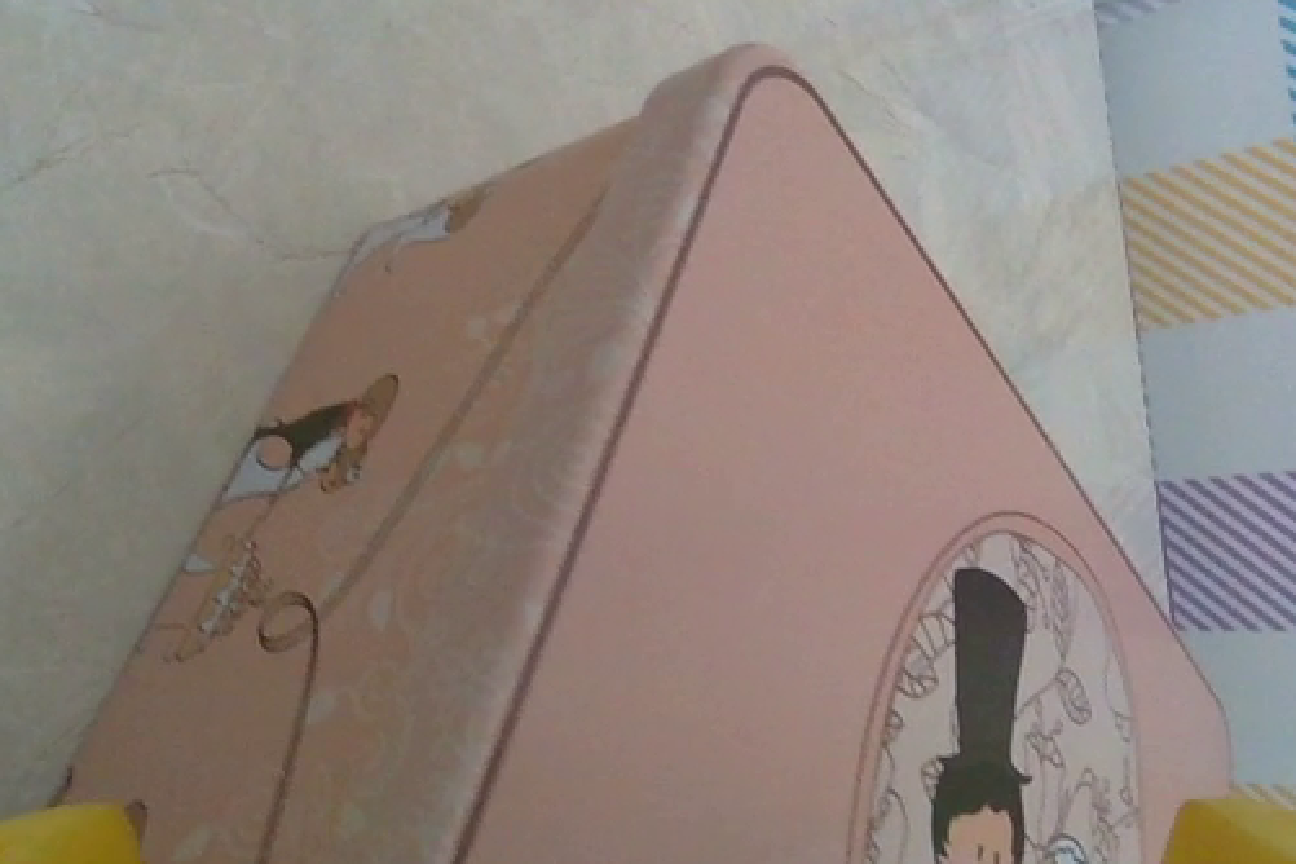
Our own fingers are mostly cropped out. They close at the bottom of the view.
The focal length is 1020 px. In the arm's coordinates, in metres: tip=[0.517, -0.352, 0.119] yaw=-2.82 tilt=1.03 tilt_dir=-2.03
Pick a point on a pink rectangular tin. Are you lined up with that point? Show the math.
Pink rectangular tin: pixel (813, 624)
Going straight down, the gripper lands at: (620, 851)
Error right in the picture: about 0.033 m
Error up in the picture: about 0.023 m
Picture right, in the arm's axes = (cos(yaw), sin(yaw)) = (cos(-2.82), sin(-2.82)) = (-0.949, -0.316)
Picture up, in the arm's axes = (-sin(yaw), cos(yaw)) = (0.316, -0.949)
Move = error right * picture right + error up * picture up = 0.033 * (-0.949, -0.316) + 0.023 * (0.316, -0.949) = (-0.024, -0.032) m
New position = tip + move = (0.517, -0.352) + (-0.024, -0.032) = (0.493, -0.384) m
Length of the move = sqrt((-0.024)^2 + (-0.032)^2) = 0.040 m
Lined up (within 0.02 m)? 0.040 >= 0.02, so no
